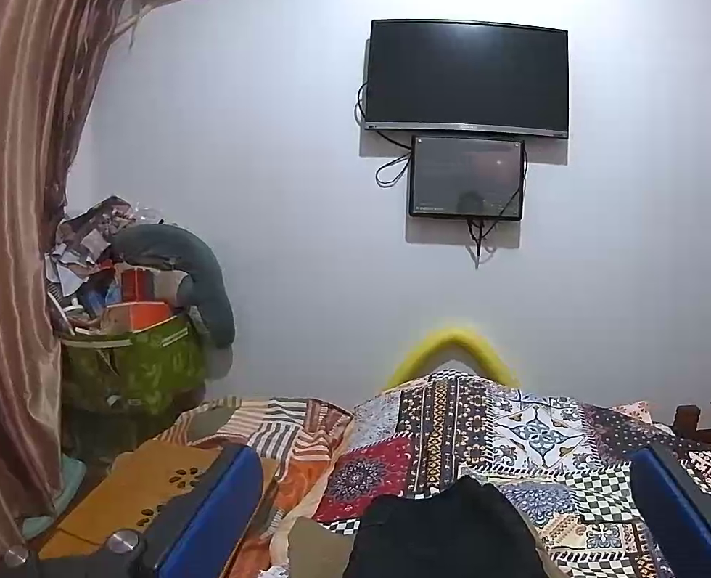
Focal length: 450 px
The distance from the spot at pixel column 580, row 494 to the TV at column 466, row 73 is 1.38m.
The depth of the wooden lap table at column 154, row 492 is 0.71m.
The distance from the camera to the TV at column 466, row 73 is 1.41m.
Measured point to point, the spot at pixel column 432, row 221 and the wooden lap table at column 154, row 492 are 1.26m apart.
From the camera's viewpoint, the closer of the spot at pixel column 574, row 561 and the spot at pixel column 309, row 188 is the spot at pixel column 574, row 561.
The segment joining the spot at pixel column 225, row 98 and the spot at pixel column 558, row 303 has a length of 1.55m.
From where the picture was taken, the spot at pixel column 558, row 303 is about 1.55m away.
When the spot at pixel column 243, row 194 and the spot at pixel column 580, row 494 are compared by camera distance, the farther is the spot at pixel column 243, row 194.
